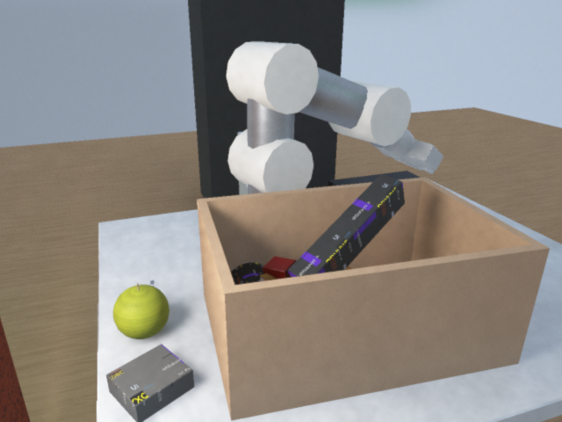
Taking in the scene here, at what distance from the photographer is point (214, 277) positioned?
525mm

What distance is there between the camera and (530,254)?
534 millimetres

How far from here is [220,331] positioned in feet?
1.70

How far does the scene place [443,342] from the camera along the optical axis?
1.813 feet

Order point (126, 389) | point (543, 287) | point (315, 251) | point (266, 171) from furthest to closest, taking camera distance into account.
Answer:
point (543, 287), point (266, 171), point (315, 251), point (126, 389)

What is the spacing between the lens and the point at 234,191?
9.590ft

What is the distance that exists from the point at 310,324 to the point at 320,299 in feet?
0.11

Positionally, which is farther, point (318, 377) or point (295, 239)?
point (295, 239)

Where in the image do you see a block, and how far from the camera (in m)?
(278, 267), 0.609 m

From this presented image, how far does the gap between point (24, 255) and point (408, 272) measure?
8.034ft

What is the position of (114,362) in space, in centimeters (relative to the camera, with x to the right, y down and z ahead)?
(-22.2, 20.2, 59.1)

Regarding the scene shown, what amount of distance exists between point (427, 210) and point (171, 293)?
1.447 ft

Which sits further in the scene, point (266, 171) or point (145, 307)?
point (266, 171)

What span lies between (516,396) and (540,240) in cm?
47.7

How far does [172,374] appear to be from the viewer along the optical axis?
0.53 metres

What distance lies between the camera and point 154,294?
2.041 feet

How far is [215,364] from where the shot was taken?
59.2 cm

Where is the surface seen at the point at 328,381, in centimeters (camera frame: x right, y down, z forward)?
(5.5, 19.8, 52.7)

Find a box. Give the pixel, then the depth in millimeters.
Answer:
(150, 382), 521 millimeters
